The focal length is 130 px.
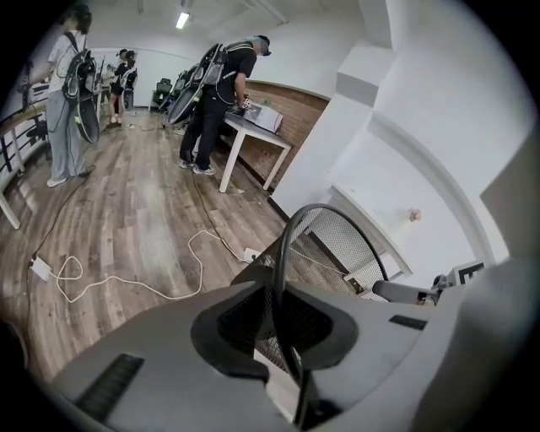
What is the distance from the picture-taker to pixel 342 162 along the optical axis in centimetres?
112.5

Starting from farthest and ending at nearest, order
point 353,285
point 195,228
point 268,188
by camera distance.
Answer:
1. point 268,188
2. point 353,285
3. point 195,228

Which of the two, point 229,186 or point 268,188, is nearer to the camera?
point 229,186

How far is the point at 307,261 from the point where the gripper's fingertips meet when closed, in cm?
131.4

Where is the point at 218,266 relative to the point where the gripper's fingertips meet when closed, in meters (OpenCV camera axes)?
(-0.382, 0.290, 0.727)

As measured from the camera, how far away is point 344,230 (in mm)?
1324

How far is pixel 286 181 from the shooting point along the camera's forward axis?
1507 mm

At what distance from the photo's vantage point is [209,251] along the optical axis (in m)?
0.88

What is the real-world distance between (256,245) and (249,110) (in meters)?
1.76

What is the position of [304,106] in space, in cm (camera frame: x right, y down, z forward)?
(42.9, -147.0, 133.4)

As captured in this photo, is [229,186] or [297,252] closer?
[297,252]

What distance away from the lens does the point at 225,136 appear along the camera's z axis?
88.51 inches

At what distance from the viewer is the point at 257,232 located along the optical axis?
126.1cm

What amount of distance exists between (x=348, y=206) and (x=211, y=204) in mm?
1207

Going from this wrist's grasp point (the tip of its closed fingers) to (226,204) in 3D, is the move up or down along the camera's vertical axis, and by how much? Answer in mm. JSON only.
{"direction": "up", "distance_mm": 199}

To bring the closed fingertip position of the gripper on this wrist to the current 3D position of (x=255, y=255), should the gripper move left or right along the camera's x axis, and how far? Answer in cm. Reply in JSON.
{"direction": "left", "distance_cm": 14.1}

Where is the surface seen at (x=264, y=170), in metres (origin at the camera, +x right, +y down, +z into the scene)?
(-0.113, -0.762, 1.975)

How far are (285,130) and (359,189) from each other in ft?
4.16

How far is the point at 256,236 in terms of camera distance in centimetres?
121.1

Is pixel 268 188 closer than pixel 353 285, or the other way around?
pixel 353 285

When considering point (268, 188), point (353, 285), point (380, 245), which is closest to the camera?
point (380, 245)

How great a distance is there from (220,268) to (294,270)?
66.5 cm

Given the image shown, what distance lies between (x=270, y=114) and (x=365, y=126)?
3.531ft

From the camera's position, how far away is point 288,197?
5.028ft

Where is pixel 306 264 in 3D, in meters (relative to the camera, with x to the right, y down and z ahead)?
(0.367, 0.486, 1.260)

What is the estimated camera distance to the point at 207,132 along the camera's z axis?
113.8cm

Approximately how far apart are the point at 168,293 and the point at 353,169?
1.82 metres
